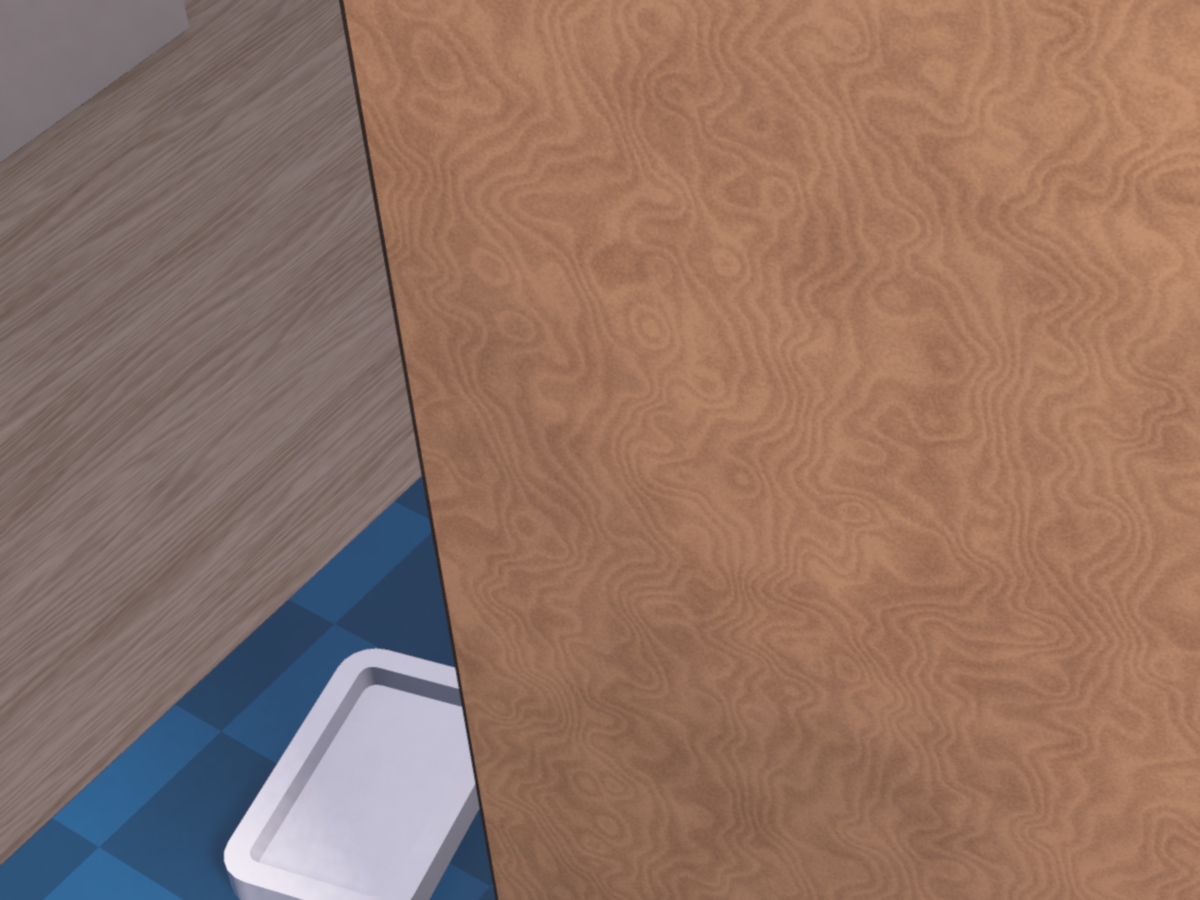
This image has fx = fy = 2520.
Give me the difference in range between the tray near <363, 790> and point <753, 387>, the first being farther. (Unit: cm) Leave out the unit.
36.7
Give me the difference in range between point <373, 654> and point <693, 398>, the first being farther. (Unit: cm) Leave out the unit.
38.9
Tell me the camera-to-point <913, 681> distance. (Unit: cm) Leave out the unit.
47.8
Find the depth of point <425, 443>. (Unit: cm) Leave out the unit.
49.3
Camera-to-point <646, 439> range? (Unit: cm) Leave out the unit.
46.5
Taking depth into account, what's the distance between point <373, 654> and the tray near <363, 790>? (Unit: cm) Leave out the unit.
5.1
